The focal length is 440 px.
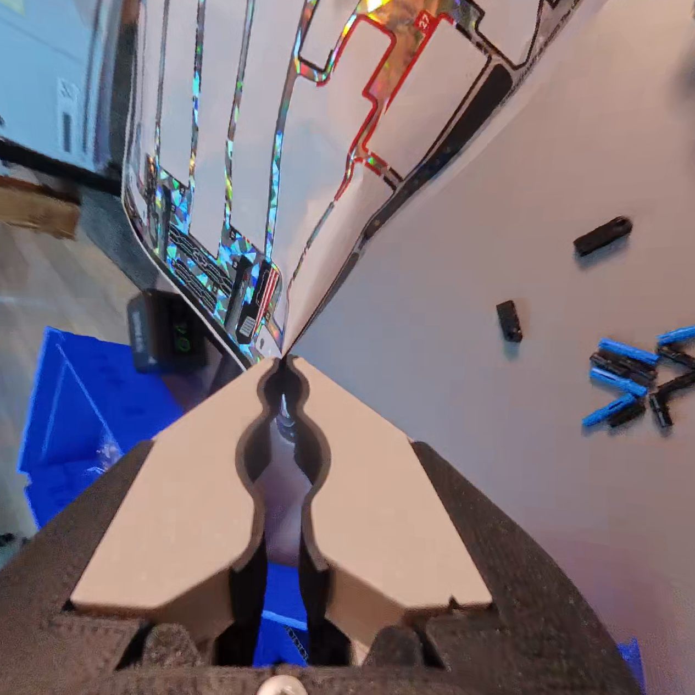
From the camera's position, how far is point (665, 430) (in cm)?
22.4

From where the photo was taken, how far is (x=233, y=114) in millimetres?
141

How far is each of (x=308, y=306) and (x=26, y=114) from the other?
0.770 feet

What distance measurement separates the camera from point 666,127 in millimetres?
238

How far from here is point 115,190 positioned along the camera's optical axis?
5.766 feet

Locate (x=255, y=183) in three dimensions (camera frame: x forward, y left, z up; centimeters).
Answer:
(14.1, 3.1, 5.0)

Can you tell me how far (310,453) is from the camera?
0.100 m

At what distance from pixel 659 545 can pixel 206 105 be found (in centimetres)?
26.4

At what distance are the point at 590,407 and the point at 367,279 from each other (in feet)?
0.518

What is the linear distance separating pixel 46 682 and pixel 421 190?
0.127 metres

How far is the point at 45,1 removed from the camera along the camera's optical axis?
0.203 metres

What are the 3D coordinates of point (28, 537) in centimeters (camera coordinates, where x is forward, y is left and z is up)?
(265.8, 224.5, -133.0)

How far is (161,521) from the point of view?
0.070m

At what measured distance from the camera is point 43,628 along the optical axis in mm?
51

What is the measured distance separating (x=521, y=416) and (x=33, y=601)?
9.75 inches

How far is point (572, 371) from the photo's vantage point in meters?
0.248

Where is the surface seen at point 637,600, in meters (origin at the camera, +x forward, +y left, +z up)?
(0.221, -0.136, -0.123)

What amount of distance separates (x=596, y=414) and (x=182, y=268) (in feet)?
0.675
